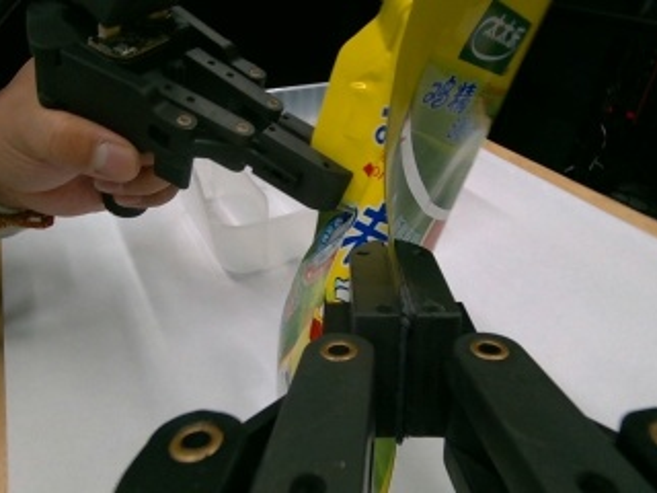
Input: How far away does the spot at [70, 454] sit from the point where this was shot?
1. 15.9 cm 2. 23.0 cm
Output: 2.
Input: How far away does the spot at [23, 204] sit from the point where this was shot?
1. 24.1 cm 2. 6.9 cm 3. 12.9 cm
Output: 1.
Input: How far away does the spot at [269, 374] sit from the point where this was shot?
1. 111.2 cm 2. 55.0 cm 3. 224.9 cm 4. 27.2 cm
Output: 4.
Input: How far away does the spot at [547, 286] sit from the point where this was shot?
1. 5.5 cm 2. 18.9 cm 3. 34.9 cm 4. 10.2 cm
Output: 3.
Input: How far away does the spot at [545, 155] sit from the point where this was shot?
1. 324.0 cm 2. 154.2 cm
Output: 2.
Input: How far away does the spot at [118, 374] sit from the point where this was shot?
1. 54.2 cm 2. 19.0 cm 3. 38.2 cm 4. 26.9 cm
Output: 4.
